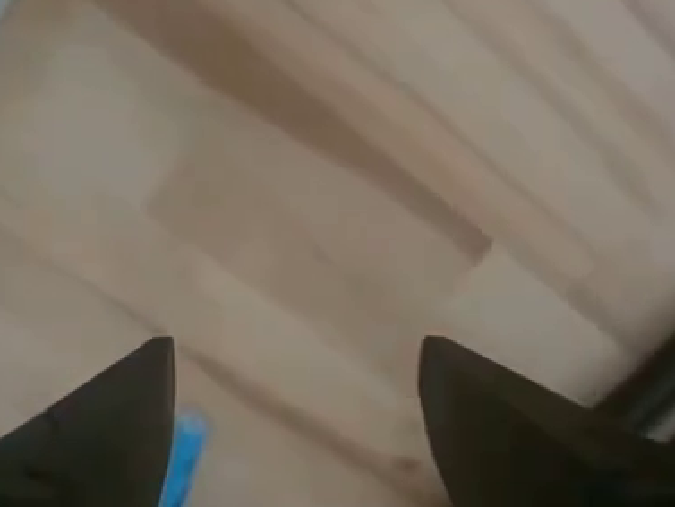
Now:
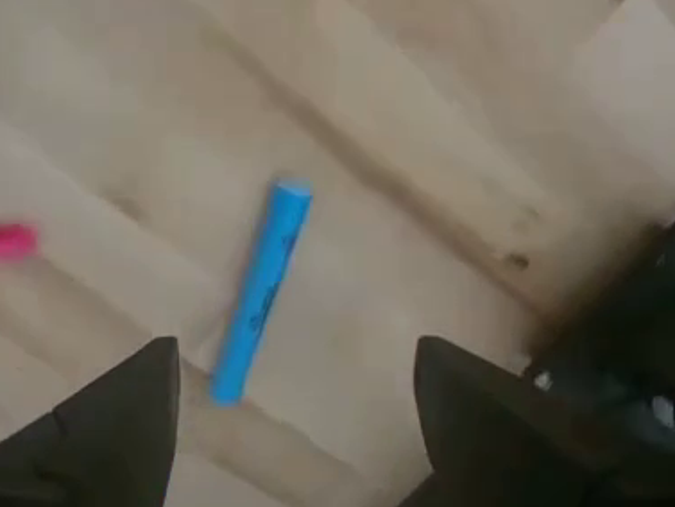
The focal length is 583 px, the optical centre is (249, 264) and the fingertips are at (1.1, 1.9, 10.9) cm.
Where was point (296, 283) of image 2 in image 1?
[201, 496]
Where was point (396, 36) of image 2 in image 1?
[268, 294]
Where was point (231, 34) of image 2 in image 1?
[110, 291]
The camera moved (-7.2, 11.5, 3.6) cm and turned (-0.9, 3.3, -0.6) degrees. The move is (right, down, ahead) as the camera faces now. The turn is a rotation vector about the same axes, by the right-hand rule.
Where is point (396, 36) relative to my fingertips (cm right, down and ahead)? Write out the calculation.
Same point in image 1: (268, 294)
Lens distortion: small
Without the rotation = (268, 294) rotated by (0.9, -3.3, 0.6) degrees = (234, 285)
Parallax in y = 285 - 36 = 249 px
Pixels from centre = 285 - 264 = 21 px
Depth = (focal length * move down - pixels from centre * move ahead) / parallax = (583 * 11.5 - 21 * 3.6) / 249 = (6704.5 - 75.6) / 249 = 6628.9 / 249 = 26.6 cm
Right of the camera = (x - centre x) * depth / focal length = (396 - 249) * 26.6 / 583 = 6.7 cm
Down from the camera = (y - centre y) * depth / focal length = (36 - 264) * 26.6 / 583 = -10.4 cm
From the fingertips = (right, down, depth) - fingertips = (6.7, -10.4, 26.6) - (1.1, 1.9, 10.9) = (5.6, -12.3, 15.7) cm
Is that point where the fingertips would close? no
